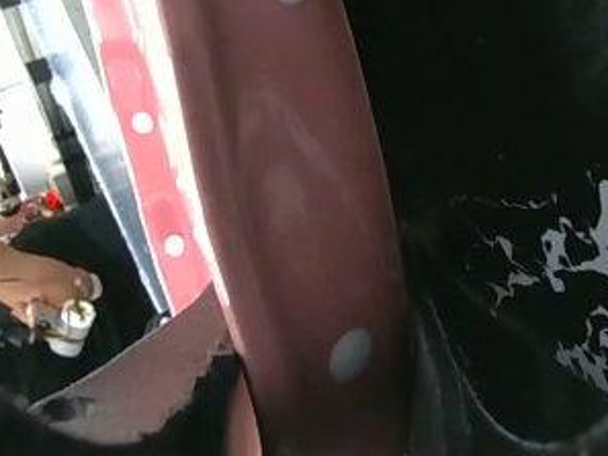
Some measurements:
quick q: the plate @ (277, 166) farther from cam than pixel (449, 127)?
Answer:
No.
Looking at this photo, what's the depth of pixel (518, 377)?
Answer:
8.4 cm.
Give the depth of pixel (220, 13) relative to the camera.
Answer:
9.2 cm.
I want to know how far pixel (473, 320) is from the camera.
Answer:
10.3 cm.
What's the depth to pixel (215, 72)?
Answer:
9.0 cm.
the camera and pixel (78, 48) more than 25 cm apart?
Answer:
Yes.
